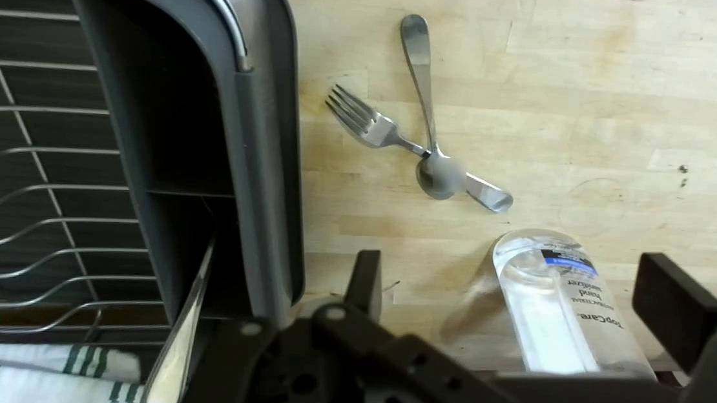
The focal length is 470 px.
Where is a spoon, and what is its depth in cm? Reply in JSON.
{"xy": [440, 174], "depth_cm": 42.5}
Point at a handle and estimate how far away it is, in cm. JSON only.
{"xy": [415, 26], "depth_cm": 34.8}
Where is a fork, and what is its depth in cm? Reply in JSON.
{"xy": [371, 127], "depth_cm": 37.9}
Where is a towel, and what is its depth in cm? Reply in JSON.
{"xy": [70, 387], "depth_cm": 36.1}
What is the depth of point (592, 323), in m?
0.373
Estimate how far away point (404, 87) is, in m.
0.377
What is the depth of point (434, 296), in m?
0.517
